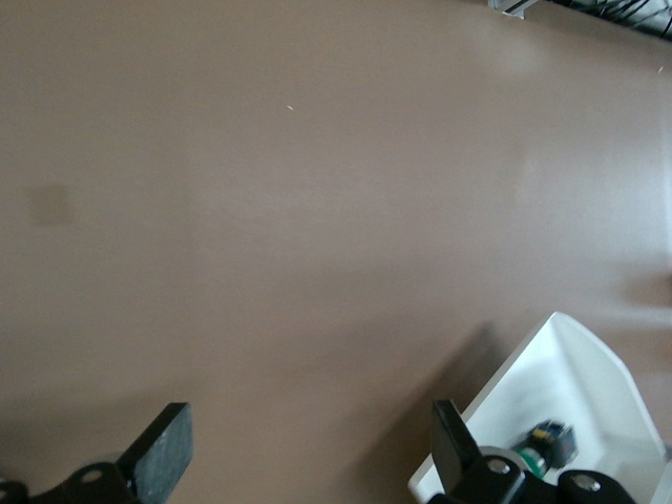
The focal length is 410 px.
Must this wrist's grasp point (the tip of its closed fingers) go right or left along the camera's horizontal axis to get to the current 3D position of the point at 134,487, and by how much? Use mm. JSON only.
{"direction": "left", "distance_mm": 46}

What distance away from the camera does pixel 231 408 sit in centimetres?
35.8

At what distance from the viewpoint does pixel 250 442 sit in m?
0.366

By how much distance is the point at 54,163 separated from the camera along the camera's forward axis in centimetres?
29.6

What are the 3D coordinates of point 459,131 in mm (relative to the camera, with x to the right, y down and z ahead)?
(147, -153, 497)

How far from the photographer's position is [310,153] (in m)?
0.398

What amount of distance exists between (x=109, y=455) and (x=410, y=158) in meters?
0.396

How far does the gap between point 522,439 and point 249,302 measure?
340mm

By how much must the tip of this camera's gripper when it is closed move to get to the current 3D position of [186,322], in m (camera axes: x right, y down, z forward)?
(-0.118, -0.007, 0.176)

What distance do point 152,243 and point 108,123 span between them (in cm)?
9.8

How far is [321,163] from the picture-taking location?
40.4cm

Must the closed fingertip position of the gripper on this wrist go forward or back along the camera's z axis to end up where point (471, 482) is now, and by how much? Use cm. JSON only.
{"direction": "back", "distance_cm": 6.5}

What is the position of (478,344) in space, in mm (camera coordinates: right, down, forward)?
(174, 111, 509)

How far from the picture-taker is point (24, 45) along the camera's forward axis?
28.8 cm

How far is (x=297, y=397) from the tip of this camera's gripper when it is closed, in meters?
0.238

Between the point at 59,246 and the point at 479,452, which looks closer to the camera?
the point at 479,452

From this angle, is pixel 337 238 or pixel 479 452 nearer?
pixel 479 452

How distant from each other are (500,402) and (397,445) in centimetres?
12.0

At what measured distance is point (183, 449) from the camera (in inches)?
5.65

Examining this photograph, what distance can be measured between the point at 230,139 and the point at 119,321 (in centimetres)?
17.8

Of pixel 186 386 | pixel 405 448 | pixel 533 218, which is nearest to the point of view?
pixel 186 386

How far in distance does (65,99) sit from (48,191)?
70 millimetres

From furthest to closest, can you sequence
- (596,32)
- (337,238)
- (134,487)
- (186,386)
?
(596,32), (337,238), (186,386), (134,487)

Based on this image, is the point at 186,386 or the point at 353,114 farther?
the point at 353,114

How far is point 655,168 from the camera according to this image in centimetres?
74.3

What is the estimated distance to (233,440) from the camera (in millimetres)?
359

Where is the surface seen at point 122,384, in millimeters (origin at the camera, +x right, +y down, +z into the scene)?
(-170, 100, 316)
